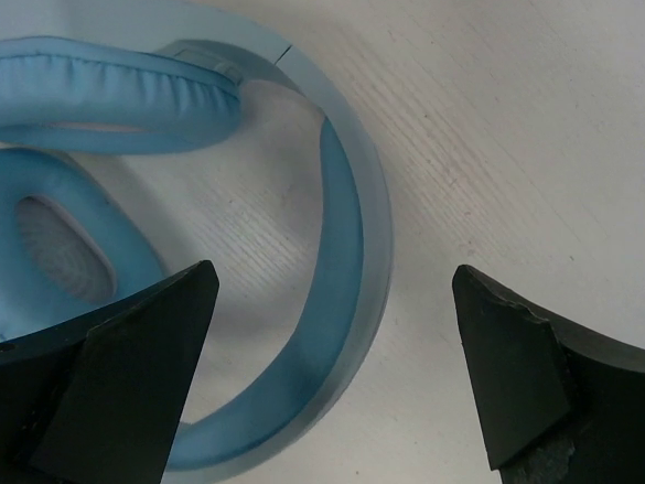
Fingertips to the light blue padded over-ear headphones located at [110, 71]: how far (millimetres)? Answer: Approximately 100 millimetres
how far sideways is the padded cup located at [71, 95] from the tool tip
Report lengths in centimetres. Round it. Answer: Left by 8 centimetres
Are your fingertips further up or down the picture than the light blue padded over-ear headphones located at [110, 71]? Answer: Down
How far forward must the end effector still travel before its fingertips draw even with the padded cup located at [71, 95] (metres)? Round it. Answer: Approximately 0.04 metres
